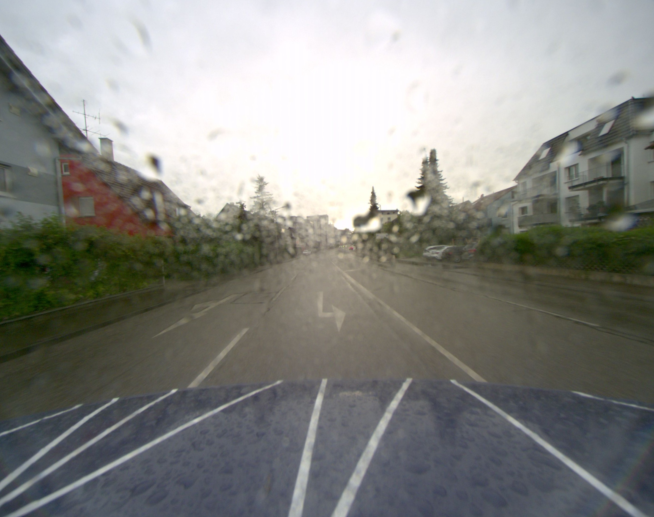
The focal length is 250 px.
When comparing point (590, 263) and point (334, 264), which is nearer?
point (590, 263)

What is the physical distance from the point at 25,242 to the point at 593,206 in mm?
33361

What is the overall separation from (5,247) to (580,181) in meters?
34.4

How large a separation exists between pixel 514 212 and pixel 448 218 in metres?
13.8

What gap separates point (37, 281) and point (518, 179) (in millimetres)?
39256

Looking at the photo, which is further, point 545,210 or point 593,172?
point 545,210

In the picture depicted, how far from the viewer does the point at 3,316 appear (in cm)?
537

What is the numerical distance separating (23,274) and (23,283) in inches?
9.5

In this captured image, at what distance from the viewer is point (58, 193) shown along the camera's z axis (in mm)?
11224

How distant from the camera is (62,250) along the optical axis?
22.0ft

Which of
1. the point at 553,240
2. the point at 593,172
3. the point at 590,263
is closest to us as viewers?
the point at 590,263

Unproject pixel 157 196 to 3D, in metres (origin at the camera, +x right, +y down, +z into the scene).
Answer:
(-13.38, -4.83, 19.51)

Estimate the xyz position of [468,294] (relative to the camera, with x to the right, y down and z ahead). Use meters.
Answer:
(4.91, 1.26, 8.73)

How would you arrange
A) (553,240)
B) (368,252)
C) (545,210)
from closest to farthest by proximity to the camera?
(553,240), (545,210), (368,252)

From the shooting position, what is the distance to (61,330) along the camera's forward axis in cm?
658

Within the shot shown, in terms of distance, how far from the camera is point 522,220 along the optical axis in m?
27.5

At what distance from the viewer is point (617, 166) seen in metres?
20.7

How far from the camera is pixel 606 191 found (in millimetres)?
21026

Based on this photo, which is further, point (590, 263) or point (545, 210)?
point (545, 210)

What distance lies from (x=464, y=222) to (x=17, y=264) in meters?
49.1

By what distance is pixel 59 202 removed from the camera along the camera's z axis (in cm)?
1124

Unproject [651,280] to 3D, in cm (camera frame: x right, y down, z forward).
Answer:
(1002, 68, 781)

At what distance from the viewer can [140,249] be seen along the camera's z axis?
30.1 ft
